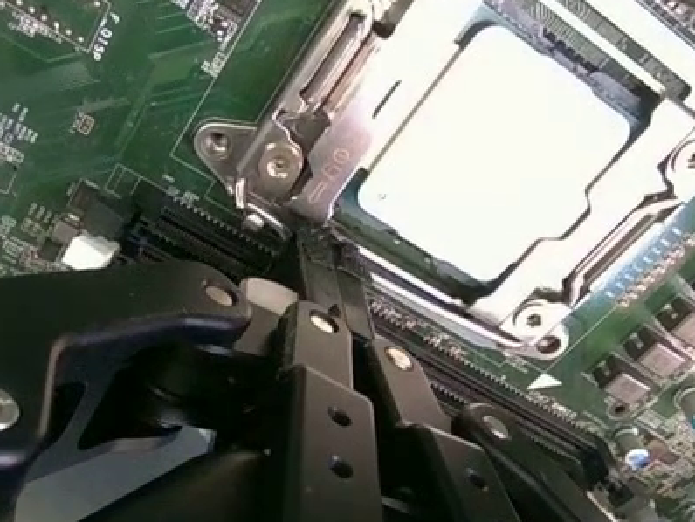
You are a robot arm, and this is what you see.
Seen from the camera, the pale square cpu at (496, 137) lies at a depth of 14.0 cm.
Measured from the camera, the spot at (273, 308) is 12.7 cm away.
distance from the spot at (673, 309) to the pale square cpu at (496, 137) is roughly 6.7 cm
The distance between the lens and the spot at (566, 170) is 14.6 cm.
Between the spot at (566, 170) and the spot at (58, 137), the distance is 10.4 cm.
